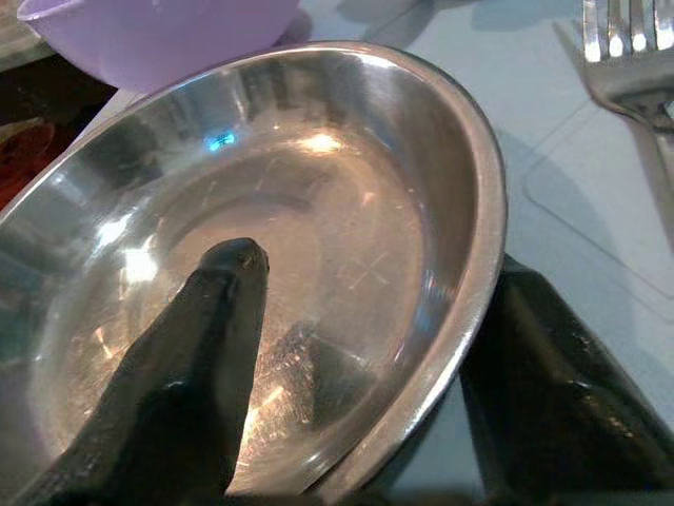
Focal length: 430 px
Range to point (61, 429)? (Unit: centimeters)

13.4cm

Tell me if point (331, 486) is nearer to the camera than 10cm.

yep

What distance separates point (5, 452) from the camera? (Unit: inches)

5.0in

